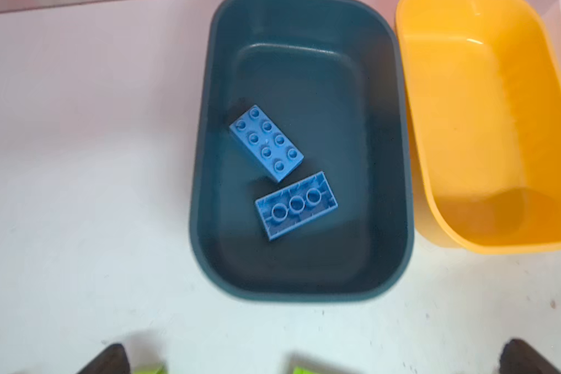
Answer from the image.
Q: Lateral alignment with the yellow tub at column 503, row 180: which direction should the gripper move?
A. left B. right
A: B.
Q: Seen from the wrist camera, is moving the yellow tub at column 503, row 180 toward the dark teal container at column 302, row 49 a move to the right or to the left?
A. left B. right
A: A.
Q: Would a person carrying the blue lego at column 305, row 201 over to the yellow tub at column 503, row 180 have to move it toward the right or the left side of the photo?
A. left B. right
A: B.
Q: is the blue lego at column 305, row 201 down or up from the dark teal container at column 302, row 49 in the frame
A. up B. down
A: B.
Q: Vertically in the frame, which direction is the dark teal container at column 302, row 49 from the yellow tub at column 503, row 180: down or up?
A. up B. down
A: A.
